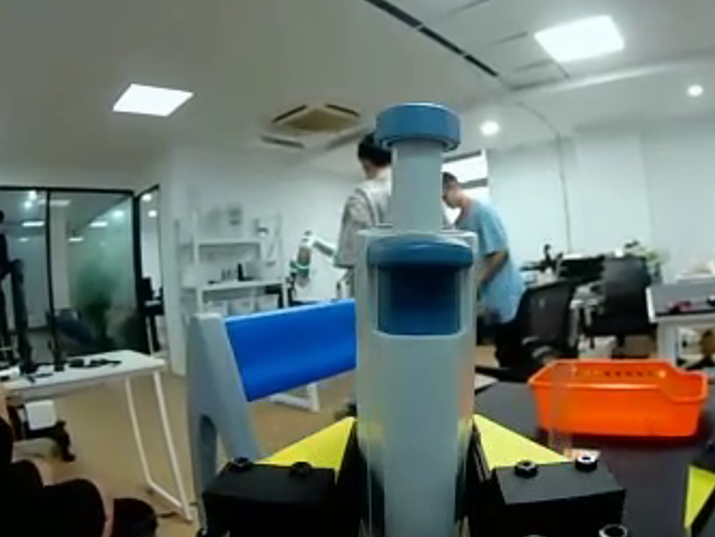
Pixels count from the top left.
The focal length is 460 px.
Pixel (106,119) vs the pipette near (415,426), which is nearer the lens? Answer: pipette near (415,426)
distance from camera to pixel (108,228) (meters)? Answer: 5.42
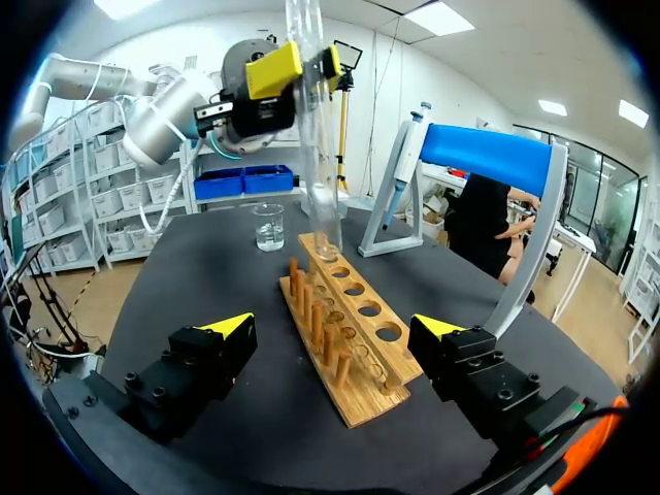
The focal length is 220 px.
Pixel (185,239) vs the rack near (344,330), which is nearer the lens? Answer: rack near (344,330)
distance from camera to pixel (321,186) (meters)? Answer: 0.13
